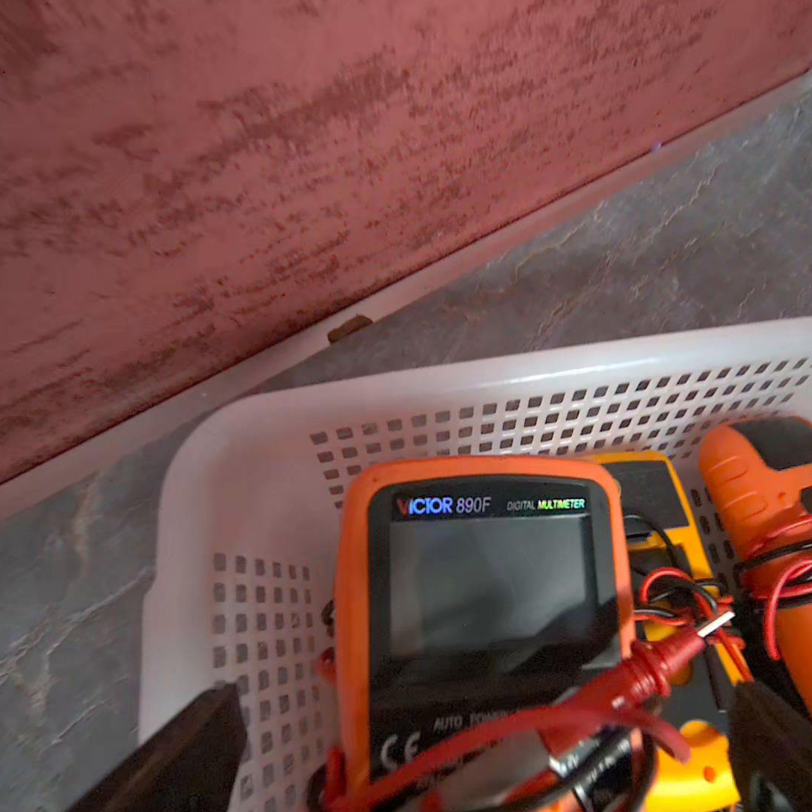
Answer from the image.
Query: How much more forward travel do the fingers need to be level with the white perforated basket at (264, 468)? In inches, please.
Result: 4.3 in
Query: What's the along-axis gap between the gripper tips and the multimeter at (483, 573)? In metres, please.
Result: 0.041 m
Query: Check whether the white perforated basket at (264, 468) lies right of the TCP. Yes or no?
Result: no
